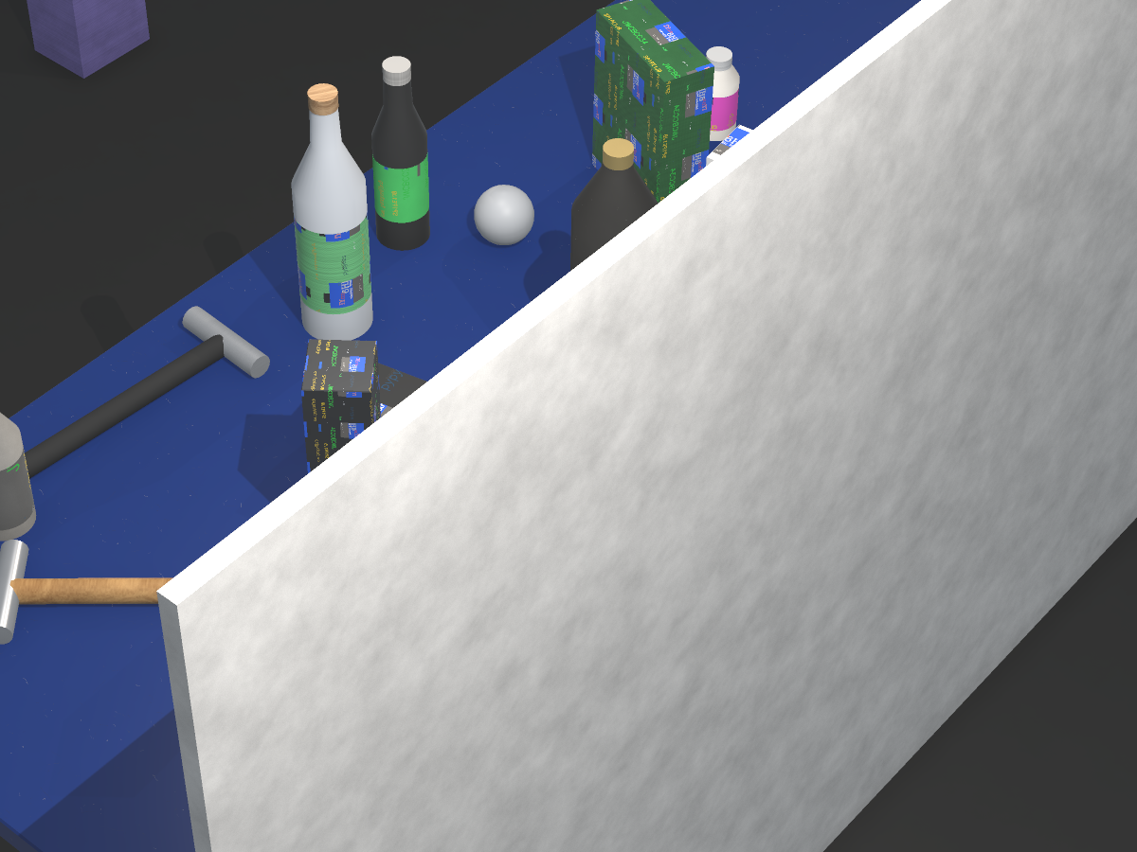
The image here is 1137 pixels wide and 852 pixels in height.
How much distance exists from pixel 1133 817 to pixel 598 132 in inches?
43.90

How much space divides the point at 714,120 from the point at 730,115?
0.020 metres

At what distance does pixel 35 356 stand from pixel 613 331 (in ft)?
6.246

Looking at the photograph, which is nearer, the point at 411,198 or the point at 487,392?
the point at 487,392

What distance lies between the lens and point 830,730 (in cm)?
292.4

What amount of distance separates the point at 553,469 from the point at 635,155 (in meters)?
0.800

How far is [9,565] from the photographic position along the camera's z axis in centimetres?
240.1

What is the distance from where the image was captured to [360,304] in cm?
265.1

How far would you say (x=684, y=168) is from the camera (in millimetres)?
2754

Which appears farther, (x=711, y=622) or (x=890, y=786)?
(x=890, y=786)

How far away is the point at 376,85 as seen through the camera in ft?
13.888

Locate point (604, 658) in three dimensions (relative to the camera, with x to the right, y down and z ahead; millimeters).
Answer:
(33, 215, 2319)

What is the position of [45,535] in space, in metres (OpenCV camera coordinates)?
(-0.513, 0.107, 2.466)

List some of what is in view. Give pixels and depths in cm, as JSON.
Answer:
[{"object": "box", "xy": [651, 95], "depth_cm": 269.3}, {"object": "bottle", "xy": [331, 228], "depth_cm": 256.3}]

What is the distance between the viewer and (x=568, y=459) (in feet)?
6.804

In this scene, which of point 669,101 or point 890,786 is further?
point 890,786

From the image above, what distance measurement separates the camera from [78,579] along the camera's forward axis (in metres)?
2.392

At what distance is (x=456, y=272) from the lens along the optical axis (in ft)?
9.045
